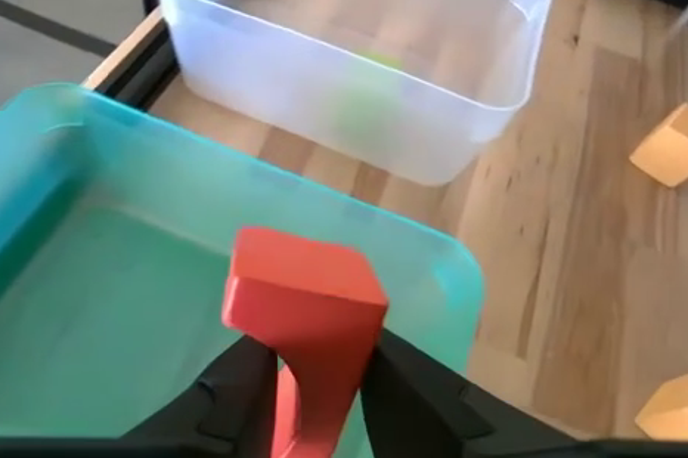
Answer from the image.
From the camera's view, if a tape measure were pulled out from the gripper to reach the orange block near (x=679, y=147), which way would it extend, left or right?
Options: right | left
right

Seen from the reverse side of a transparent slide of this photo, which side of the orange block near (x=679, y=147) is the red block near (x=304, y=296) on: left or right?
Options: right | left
right

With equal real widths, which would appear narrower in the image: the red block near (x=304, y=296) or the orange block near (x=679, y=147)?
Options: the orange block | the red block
the orange block

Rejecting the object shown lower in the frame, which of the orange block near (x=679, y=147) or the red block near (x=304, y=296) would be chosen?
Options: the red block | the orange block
the orange block

